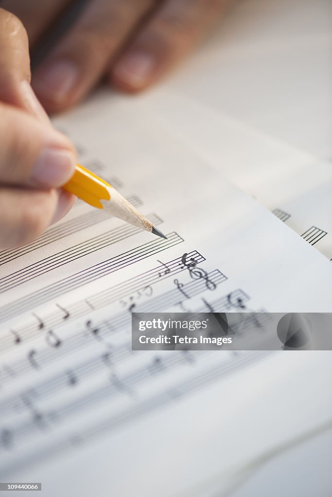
**Question:** Could you tell me the width of the pencil at 106,199? Use millimeters. Just the number.
**Answer:** 8

